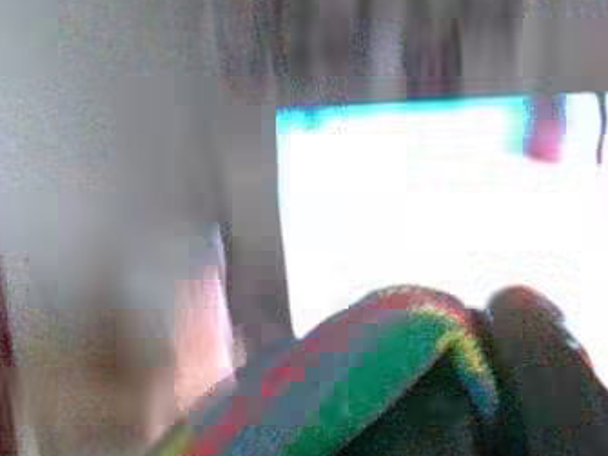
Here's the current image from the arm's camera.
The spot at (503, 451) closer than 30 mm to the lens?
No.
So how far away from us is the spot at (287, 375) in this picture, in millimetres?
69 mm.
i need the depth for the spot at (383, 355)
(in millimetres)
67 mm.
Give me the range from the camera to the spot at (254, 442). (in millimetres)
64 mm.
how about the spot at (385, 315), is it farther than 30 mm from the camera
Yes.
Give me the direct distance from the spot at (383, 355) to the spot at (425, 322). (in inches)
0.2 in.
